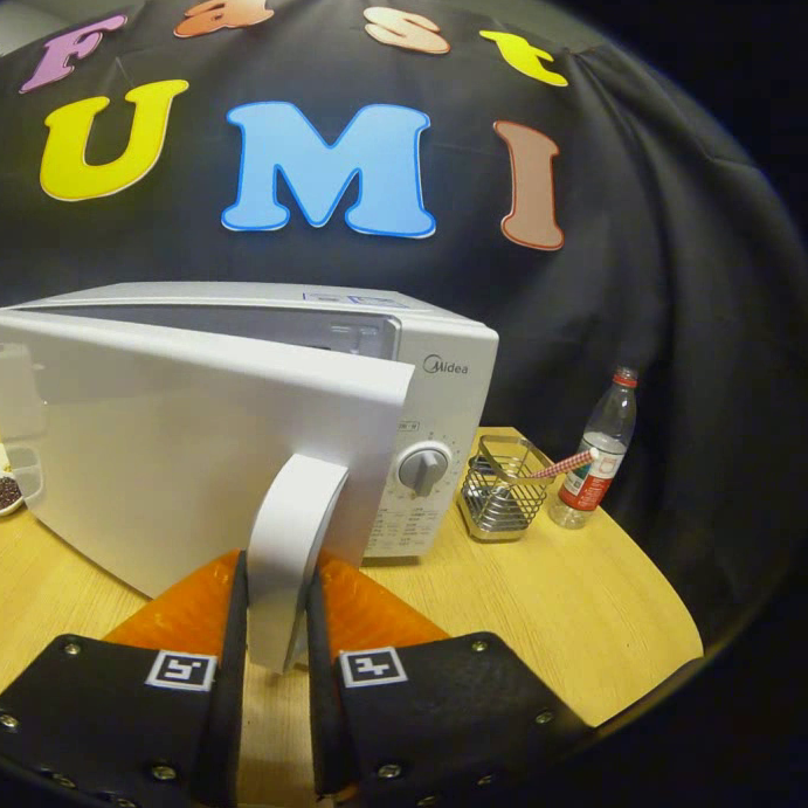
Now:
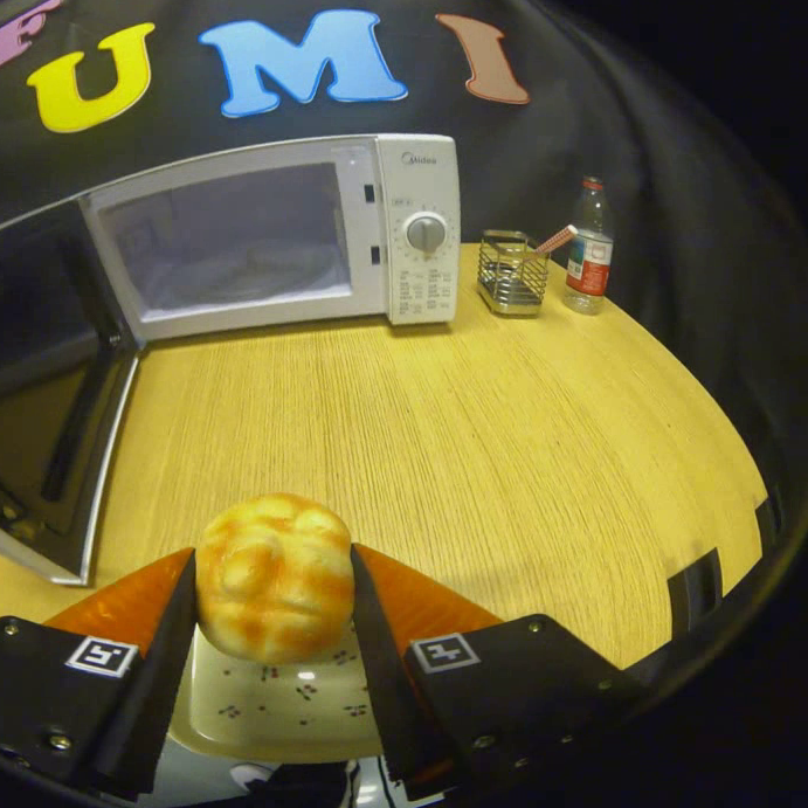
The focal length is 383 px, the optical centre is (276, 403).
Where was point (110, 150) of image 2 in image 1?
[93, 234]
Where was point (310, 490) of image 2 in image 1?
hidden
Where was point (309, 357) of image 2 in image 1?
hidden
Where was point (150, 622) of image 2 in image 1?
on the gripper
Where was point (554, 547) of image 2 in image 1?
out of view
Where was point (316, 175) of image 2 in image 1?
hidden
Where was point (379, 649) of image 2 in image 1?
on the gripper
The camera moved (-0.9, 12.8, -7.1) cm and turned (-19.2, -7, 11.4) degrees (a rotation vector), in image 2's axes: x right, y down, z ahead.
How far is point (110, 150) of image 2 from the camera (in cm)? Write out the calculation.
Match in image 1: (93, 234)
Lens distortion: too large to triangulate
Depth ≈ 53.7 cm
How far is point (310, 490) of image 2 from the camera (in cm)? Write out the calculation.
Match in image 1: hidden, so can't triangulate
Depth ≈ 27.7 cm
